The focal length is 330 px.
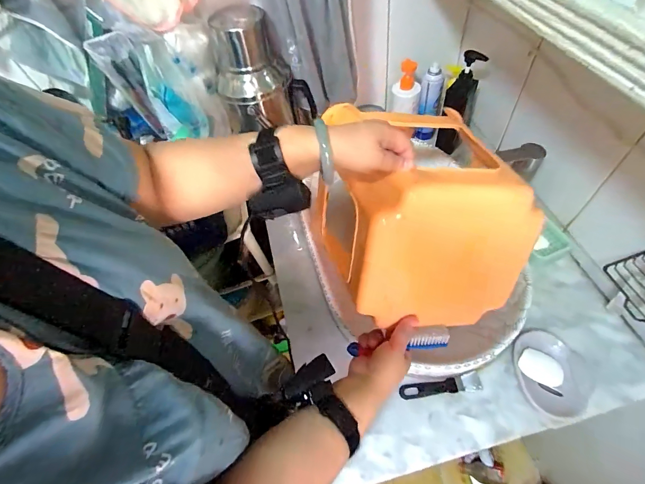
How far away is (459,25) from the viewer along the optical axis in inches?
26.60

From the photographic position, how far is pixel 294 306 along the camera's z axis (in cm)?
69.9

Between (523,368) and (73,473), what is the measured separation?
1.958 feet

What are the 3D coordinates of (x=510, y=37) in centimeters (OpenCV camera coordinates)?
(34.3, -37.3, 60.0)

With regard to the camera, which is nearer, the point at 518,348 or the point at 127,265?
the point at 127,265

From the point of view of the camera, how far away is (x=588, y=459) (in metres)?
0.974

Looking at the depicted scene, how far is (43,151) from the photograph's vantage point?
0.243 metres

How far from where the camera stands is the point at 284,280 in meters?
0.745

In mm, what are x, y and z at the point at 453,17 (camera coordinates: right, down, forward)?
(271, -463, 680)

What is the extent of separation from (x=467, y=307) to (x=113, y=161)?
47.4 cm

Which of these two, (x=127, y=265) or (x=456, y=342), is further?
(x=456, y=342)

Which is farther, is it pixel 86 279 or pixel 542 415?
pixel 542 415

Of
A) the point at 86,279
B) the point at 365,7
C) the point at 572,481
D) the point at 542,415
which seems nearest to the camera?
the point at 86,279

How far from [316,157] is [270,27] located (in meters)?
0.381

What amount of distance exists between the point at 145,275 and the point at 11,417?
0.131 meters

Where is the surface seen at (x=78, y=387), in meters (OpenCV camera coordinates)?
(-0.144, 0.086, 0.195)

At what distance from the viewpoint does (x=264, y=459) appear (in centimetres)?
34.6

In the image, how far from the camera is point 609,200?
0.577 metres

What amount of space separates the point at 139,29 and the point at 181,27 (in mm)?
81

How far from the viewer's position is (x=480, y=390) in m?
0.559

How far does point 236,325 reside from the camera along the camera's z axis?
41.5 cm

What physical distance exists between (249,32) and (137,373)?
0.548m

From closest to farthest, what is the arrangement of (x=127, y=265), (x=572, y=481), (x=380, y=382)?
(x=127, y=265)
(x=380, y=382)
(x=572, y=481)
